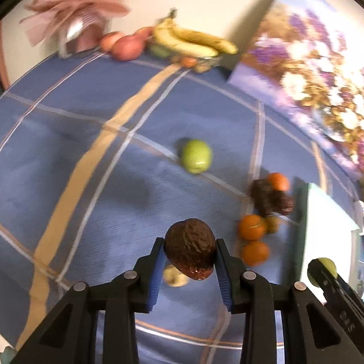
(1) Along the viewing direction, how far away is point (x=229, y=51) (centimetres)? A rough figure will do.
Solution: 31 centimetres
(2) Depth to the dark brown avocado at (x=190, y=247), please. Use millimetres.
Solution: 92 millimetres
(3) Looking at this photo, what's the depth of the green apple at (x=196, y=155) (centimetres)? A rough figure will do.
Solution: 21 centimetres
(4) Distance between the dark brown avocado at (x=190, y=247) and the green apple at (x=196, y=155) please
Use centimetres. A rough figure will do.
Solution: 13 centimetres
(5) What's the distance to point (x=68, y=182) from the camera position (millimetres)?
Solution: 176 millimetres
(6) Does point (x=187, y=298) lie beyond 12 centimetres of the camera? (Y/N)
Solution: Y
